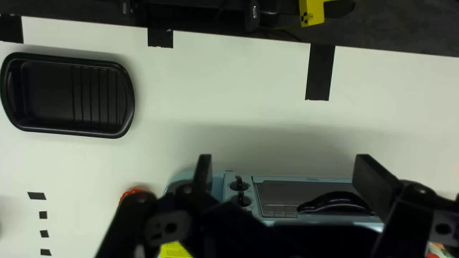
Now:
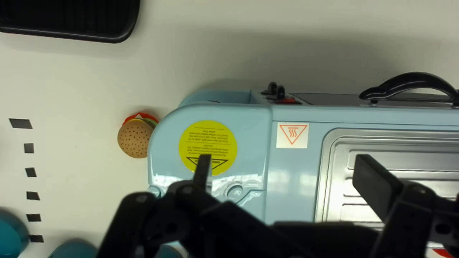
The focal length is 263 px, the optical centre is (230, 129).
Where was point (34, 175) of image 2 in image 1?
[47, 235]
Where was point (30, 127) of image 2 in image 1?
[44, 198]
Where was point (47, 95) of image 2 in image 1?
[59, 175]
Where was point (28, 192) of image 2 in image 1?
[41, 249]
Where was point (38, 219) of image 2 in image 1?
out of view
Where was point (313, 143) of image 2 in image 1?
hidden
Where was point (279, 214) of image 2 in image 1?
out of view
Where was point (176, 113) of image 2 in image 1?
hidden
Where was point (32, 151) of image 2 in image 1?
[46, 217]
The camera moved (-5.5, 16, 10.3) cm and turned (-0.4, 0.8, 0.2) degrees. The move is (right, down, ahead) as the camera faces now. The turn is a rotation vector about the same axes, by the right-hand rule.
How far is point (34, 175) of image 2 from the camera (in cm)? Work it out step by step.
In image 1: (47, 235)
Lens distortion: small
With the camera's turn undone = (47, 235) rotated by (0.4, -0.8, -0.2) degrees = (42, 235)
Parallax in y = 235 - 175 = 60 px
Pixels from centre = 235 - 129 = 106 px
Depth = (focal length × move down - pixels from centre × move ahead) / parallax = (263 × 16 - 106 × 10.3) / 60 = (4208 - 1091.8) / 60 = 3116.2 / 60 = 51.9 cm
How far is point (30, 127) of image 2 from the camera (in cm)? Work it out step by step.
In image 1: (44, 198)
Lens distortion: small
With the camera's turn undone = (44, 198) rotated by (0.4, -0.8, -0.2) degrees = (39, 197)
Parallax in y = 197 - 127 = 70 px
Pixels from centre = 197 - 129 = 68 px
Depth = (focal length × move down - pixels from centre × move ahead) / parallax = (263 × 16 - 68 × 10.3) / 70 = (4208 - 700.4) / 70 = 3507.6 / 70 = 50.1 cm
